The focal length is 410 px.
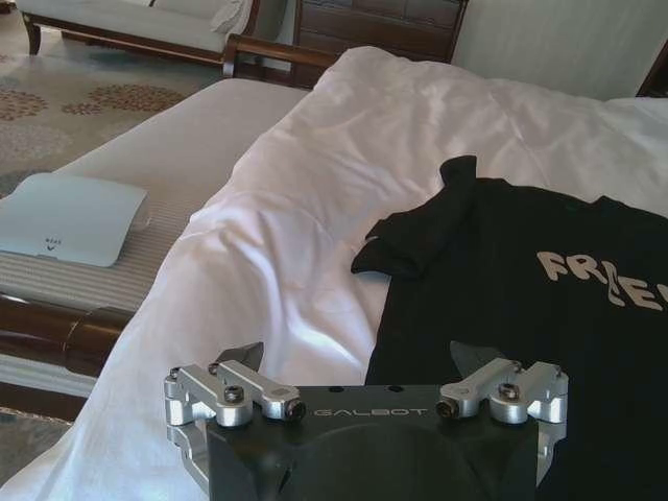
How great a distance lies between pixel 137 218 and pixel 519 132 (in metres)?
0.798

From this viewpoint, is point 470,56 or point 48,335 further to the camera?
point 470,56

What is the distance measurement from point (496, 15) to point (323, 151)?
3.283 meters

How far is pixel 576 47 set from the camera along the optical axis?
3.144 meters

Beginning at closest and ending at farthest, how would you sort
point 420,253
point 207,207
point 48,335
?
point 48,335 → point 420,253 → point 207,207

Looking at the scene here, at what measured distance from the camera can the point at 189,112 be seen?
121.1cm

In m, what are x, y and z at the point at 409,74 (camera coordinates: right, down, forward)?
(0.237, -0.580, 1.311)

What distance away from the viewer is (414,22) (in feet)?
9.164

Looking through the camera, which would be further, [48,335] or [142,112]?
[142,112]

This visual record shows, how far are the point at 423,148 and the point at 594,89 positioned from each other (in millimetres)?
3378

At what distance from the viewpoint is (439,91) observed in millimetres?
1135

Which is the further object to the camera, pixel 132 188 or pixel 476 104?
pixel 476 104

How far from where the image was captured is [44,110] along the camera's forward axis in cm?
223.2

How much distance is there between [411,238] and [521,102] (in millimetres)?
995

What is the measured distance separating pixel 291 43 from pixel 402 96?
2622 millimetres

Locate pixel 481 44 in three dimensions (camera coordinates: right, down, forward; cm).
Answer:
(115.1, -166.9, 322.3)

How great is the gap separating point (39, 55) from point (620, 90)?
14.601 feet

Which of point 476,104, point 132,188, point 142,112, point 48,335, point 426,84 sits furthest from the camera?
point 142,112

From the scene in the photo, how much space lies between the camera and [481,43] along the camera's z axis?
3.219 meters

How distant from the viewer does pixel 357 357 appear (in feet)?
1.119

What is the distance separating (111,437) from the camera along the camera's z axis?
21.5 centimetres

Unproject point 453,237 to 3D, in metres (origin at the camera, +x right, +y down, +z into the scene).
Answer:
(0.135, -0.021, 0.472)

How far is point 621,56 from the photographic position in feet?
10.284
